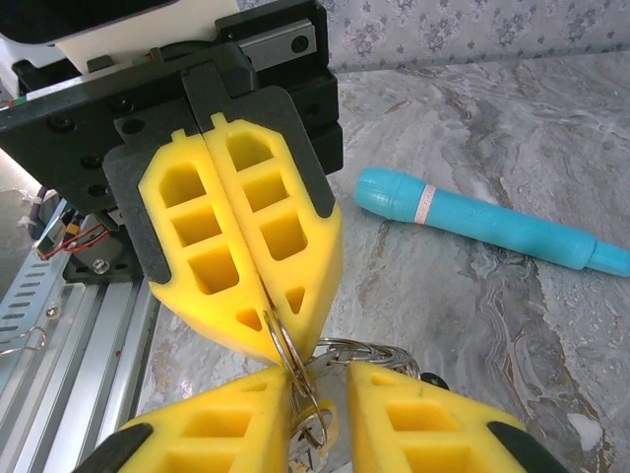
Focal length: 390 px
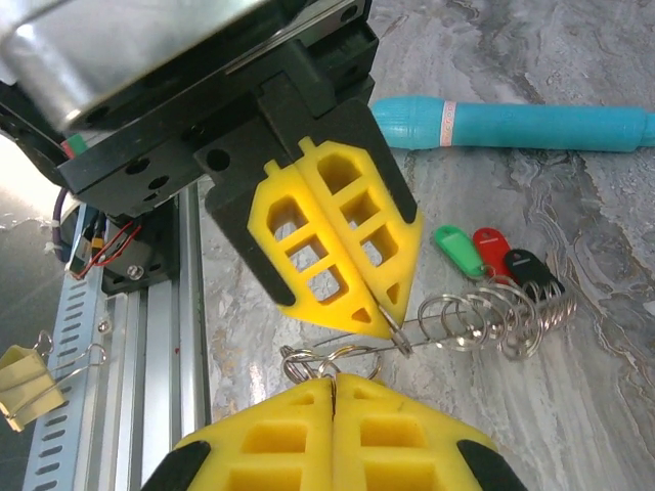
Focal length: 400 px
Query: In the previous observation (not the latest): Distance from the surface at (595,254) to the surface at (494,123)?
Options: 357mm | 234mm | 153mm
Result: 234mm
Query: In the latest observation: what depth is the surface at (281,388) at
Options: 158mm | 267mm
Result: 267mm
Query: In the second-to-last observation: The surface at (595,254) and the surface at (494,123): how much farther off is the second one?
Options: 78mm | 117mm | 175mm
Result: 175mm
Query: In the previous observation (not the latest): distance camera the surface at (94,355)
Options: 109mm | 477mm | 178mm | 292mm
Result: 292mm
